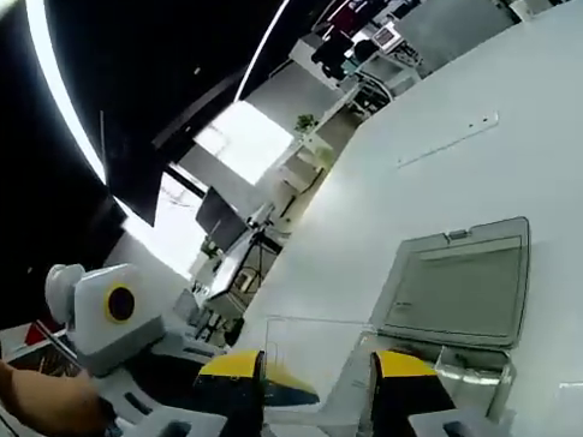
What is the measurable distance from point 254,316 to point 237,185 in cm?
419.7

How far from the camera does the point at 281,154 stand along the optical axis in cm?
501.3

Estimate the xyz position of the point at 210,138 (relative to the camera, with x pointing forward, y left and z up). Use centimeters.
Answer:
(474.7, 162.2, 161.8)

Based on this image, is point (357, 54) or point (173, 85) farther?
point (173, 85)

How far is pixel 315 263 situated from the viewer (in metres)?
0.584

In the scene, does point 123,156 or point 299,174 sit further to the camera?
point 299,174

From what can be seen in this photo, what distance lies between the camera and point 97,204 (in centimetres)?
299.9

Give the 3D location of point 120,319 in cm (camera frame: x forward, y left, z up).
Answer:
(12.8, 11.3, -6.3)

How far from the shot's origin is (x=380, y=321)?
0.801ft

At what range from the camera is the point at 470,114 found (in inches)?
15.47

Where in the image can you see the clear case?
(457, 294)

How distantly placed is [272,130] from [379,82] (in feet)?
10.644

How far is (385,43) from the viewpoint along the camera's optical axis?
2215 millimetres

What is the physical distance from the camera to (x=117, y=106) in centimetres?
225.7

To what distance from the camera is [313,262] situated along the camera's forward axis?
598mm

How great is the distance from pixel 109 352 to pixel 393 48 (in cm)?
308.2

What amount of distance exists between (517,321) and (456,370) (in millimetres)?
71

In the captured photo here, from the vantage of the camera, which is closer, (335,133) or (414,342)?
(414,342)
